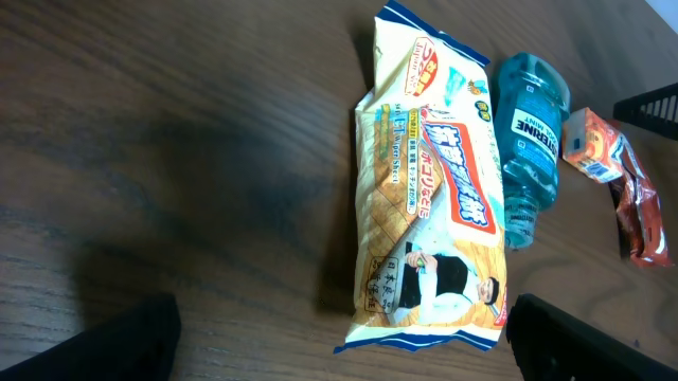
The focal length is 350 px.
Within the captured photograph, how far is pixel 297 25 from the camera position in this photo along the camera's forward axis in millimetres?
225

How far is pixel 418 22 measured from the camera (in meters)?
0.229

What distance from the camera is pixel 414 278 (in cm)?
16.8

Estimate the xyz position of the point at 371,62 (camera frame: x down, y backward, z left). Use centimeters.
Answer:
(-9.4, -25.0, -2.2)

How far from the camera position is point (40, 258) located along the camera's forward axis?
139 millimetres

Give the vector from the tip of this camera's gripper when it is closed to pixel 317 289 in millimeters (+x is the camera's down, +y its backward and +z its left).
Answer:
(21, -98, 12)

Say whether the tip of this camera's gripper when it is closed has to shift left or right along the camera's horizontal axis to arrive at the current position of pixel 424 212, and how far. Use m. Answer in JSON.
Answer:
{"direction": "right", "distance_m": 0.045}

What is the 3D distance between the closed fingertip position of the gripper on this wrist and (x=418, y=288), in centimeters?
8.4

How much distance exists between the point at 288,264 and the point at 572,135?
0.322m

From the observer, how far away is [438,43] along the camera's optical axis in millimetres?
229

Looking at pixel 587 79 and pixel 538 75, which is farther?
pixel 587 79

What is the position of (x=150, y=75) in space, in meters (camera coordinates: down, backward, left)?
(-0.059, -0.175, 0.097)

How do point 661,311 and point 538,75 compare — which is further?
point 661,311

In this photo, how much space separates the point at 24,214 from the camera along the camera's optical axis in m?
0.140

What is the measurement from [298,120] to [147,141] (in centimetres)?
8.3

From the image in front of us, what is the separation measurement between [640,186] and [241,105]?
0.419m

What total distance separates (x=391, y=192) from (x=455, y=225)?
0.130 ft

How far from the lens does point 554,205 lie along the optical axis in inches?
12.91

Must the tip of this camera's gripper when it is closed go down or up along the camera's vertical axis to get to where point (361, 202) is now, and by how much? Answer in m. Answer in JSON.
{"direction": "up", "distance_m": 0.028}

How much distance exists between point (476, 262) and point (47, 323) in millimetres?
202

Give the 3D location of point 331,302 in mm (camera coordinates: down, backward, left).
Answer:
(63, -196, 6)

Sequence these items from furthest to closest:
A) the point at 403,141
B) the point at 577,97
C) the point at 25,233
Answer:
the point at 577,97 > the point at 403,141 > the point at 25,233

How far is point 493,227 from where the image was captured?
0.206m

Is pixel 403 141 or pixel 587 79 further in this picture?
pixel 587 79

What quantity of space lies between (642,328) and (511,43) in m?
0.332

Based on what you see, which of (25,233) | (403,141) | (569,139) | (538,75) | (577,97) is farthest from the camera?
(577,97)

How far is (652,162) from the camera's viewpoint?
464mm
